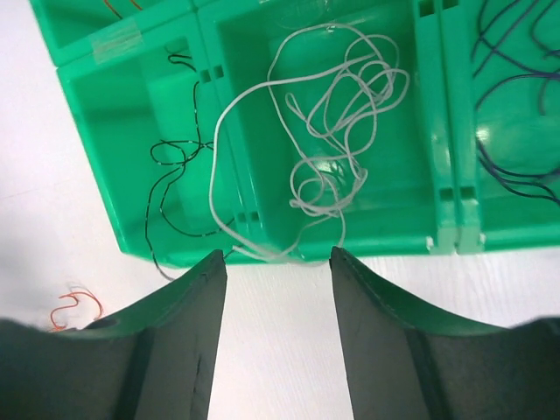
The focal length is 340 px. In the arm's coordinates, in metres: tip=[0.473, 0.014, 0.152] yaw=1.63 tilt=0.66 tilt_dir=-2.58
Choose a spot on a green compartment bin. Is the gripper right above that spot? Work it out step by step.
Green compartment bin: pixel (496, 220)
Where the gripper would land: (336, 190)
Offset right in the image ≈ 0.105 m
Offset up in the image ≈ -0.006 m
Image right, in the arm's axes = (cos(yaw), sin(yaw)) = (cos(1.63), sin(1.63)) = (-0.059, 0.998)
Image up, in the arm's axes = (-sin(yaw), cos(yaw)) = (-0.998, -0.059)
Move = offset right × image right + offset up × image up = 0.105 × (-0.059, 0.998) + (-0.006) × (-0.998, -0.059) = (0.000, 0.105) m
Goal = tip + move = (0.473, 0.014) + (0.000, 0.105) = (0.473, 0.119) m
Distance to move = √(0.000² + 0.105²) = 0.105 m
Lined up (within 0.02 m)? 0.105 ≥ 0.02, so no
